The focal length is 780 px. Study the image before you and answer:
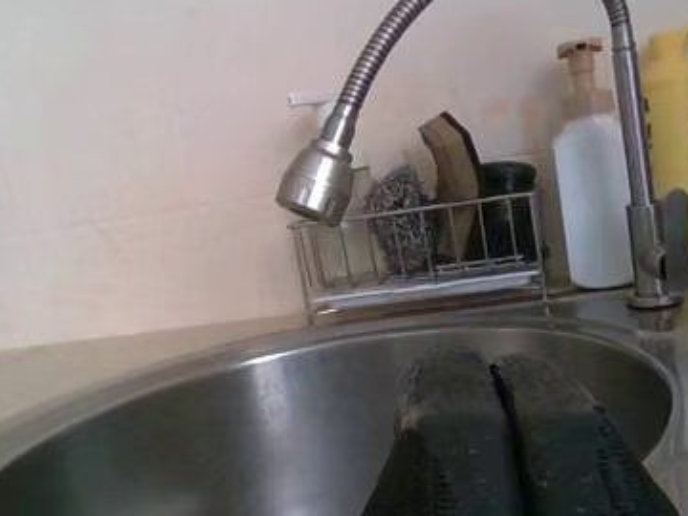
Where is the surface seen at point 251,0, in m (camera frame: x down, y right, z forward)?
(-0.216, -0.076, 0.684)

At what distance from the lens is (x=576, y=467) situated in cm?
6.5

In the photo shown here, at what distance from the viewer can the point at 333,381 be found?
1.928 feet

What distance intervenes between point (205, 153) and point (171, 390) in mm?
244

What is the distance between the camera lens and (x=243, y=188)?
71.3cm

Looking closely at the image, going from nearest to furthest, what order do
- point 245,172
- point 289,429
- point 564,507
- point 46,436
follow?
point 564,507
point 46,436
point 289,429
point 245,172

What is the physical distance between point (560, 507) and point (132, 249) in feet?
2.379

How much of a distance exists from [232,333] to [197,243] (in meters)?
0.098

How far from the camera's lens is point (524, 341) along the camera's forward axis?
533 mm

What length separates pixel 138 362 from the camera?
654 mm

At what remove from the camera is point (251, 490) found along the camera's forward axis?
0.562m

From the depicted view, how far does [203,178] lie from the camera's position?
72.3 centimetres

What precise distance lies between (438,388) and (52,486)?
44.7cm

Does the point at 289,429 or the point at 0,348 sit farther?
the point at 0,348

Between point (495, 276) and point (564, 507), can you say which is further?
point (495, 276)

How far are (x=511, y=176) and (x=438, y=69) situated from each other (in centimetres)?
11.3

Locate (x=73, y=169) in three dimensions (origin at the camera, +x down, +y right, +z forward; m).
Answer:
(-0.080, -0.246, 0.759)

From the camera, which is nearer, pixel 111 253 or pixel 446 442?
pixel 446 442

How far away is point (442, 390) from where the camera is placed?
0.081 m

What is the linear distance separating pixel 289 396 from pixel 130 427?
0.113 m

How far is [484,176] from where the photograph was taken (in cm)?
60.3

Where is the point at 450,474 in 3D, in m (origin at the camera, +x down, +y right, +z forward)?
(0.019, 0.009, 0.065)

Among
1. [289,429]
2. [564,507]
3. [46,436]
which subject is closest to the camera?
[564,507]
